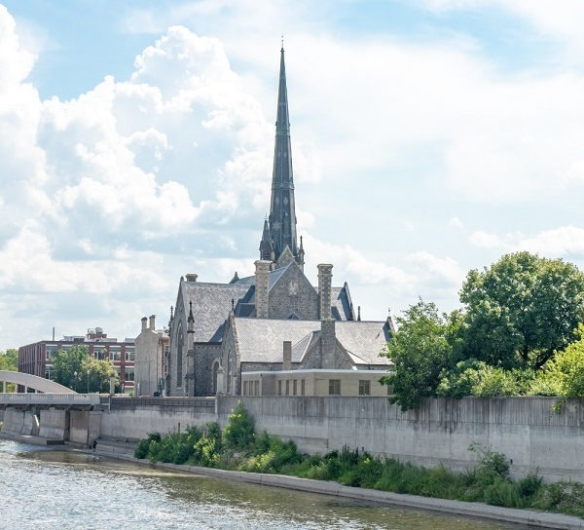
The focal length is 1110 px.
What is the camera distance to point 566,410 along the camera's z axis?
45.2 metres

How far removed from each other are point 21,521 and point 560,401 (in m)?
22.5

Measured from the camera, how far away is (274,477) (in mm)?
61125

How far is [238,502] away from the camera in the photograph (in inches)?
2072

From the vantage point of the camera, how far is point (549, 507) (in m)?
44.2

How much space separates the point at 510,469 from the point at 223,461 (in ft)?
84.0

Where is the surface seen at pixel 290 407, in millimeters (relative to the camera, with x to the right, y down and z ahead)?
(-89, 8654, 67250)

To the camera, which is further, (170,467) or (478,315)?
(170,467)

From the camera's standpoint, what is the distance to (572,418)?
4481 centimetres

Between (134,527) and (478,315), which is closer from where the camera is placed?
(134,527)

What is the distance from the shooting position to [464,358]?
54.5 m

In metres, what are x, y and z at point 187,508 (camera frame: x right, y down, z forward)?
(-4.77, 11.07, 50.53)

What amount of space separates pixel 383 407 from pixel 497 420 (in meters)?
9.70

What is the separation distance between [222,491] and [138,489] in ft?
15.2

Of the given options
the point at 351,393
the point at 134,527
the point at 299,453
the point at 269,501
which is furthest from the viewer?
the point at 351,393

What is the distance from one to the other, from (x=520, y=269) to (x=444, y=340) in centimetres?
533

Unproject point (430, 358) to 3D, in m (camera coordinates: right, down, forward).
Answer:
(6.83, 4.58, 54.59)

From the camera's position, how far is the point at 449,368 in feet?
179

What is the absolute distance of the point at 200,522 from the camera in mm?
45656

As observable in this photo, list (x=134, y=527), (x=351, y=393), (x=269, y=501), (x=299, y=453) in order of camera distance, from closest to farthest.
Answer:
(x=134, y=527), (x=269, y=501), (x=299, y=453), (x=351, y=393)

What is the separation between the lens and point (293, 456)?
64.3 metres

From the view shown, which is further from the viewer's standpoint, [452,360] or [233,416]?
[233,416]

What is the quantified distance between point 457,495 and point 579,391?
8.36 metres
